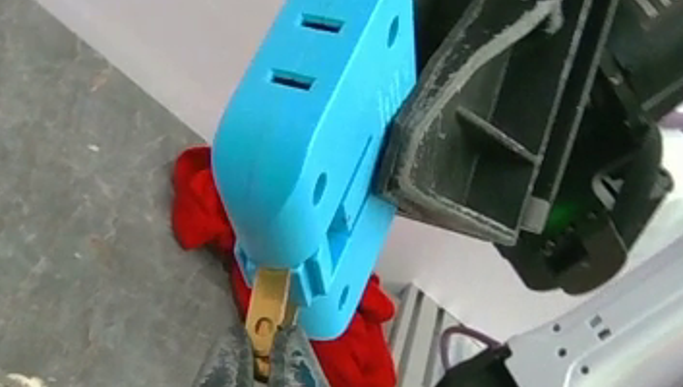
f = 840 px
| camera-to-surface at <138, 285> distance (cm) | 63.4 |
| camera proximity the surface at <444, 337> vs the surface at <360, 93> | surface at <360, 93> |
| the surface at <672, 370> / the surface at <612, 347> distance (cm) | 38.9 |
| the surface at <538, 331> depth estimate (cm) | 57.9 |
